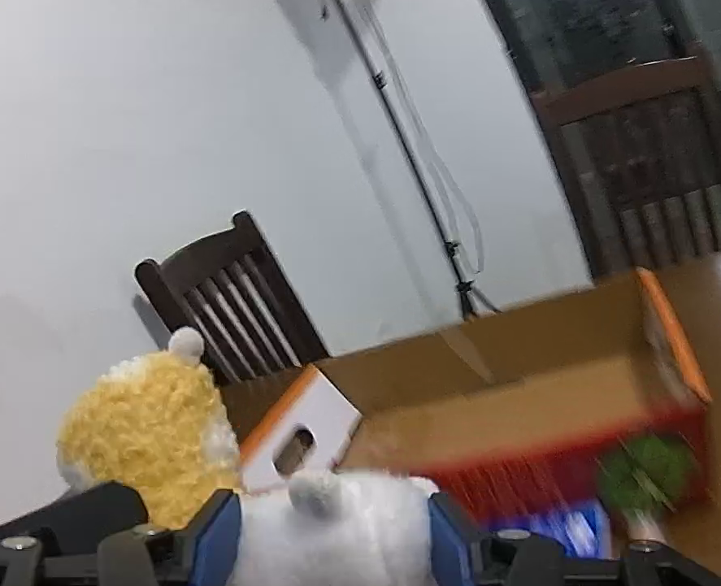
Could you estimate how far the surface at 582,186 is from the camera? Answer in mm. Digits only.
1323
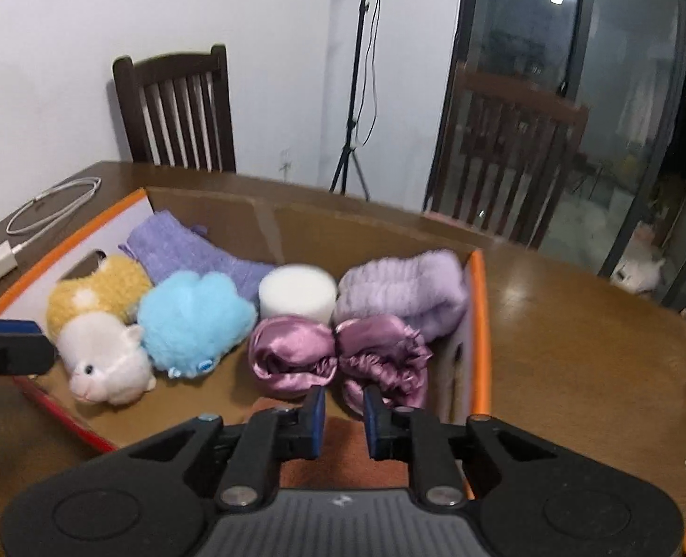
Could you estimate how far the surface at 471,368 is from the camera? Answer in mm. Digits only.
179
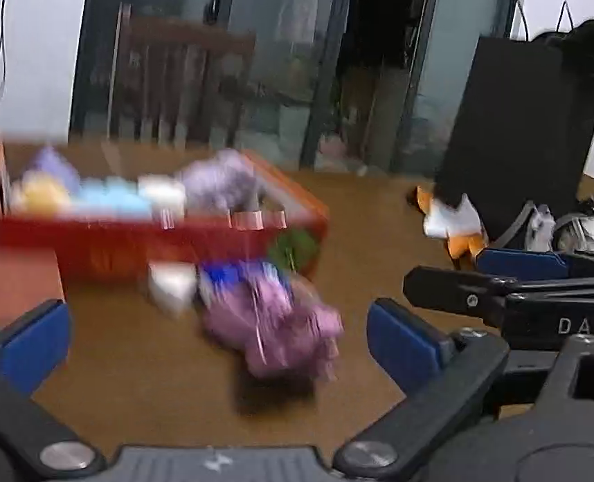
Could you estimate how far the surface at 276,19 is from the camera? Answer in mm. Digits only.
2293
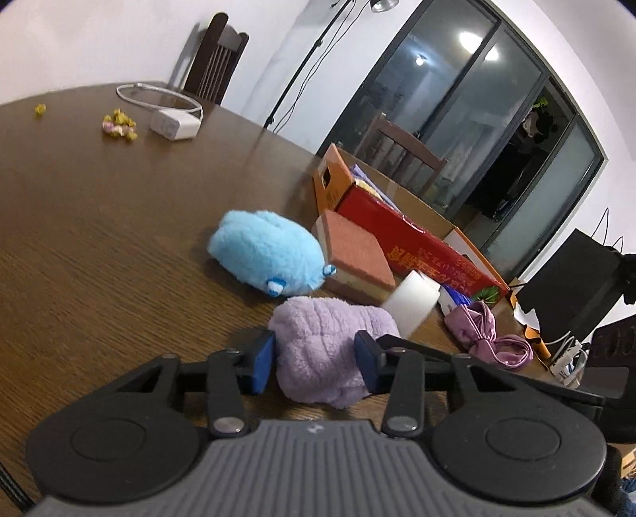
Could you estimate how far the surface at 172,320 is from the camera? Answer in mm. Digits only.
151
